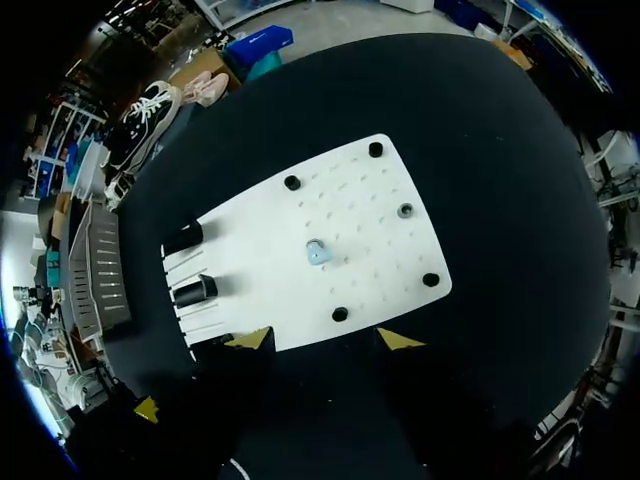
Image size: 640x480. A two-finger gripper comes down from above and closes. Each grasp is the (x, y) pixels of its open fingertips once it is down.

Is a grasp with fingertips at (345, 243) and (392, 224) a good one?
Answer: No

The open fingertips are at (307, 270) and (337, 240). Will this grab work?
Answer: Yes

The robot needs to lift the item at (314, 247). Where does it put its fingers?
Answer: [[304, 267], [335, 237]]

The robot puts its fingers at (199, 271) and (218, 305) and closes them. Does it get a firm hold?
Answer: Yes

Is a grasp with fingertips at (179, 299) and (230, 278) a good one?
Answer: Yes

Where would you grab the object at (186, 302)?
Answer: [[196, 272], [208, 311]]

